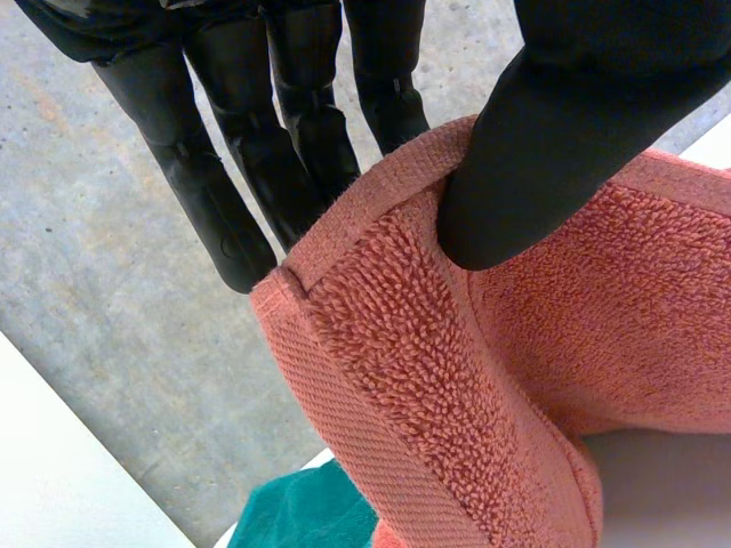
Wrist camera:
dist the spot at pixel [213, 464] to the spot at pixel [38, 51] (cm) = 60
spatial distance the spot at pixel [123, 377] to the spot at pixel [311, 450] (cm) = 28
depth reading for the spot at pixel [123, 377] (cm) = 60
